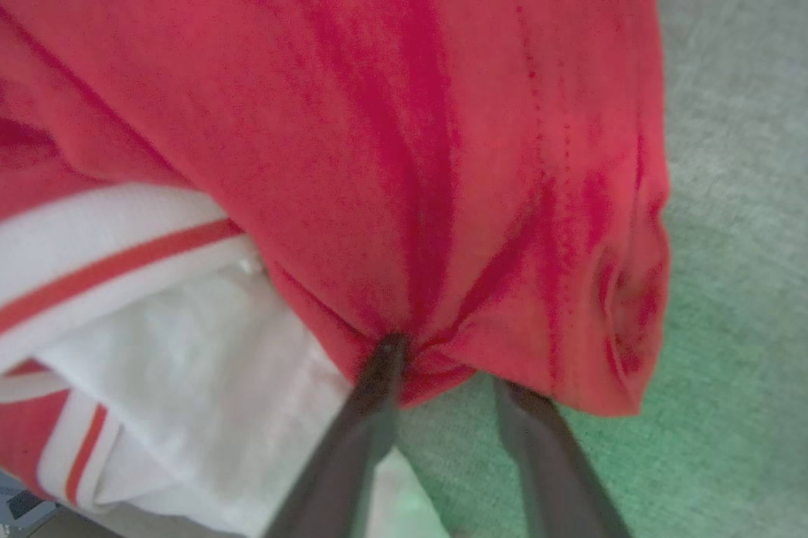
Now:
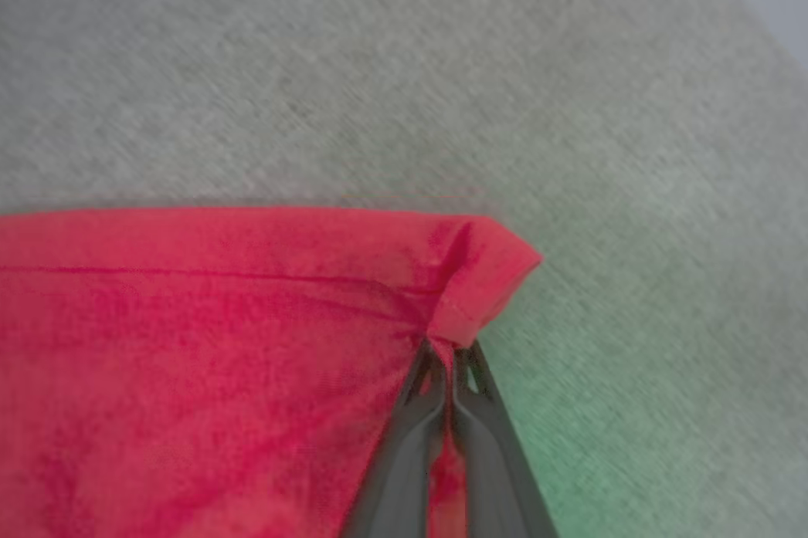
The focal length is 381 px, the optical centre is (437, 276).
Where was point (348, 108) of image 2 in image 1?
out of view
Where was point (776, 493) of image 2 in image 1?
out of view
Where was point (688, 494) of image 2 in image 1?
out of view
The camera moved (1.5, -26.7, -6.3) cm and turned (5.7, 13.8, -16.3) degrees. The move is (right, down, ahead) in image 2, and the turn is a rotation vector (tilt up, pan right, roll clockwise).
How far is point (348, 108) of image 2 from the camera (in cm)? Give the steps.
Match in image 1: out of view, so can't triangulate
Depth ≈ 10.4 cm
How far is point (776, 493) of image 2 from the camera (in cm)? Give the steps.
Match in image 1: out of view, so can't triangulate
Depth ≈ 11.8 cm
